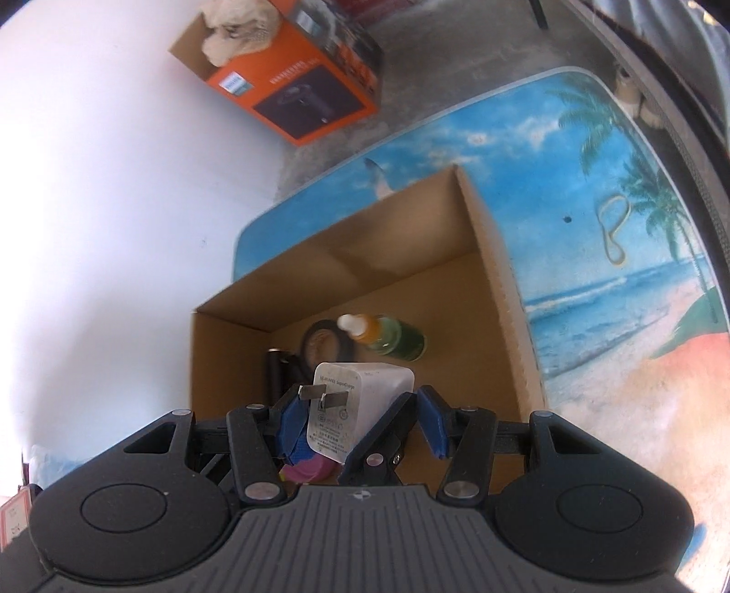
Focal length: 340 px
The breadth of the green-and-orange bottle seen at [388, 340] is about 3.2 cm.
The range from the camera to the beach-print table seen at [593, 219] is 24.0 cm.
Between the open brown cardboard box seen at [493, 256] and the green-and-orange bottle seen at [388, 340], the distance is 11.4 cm.
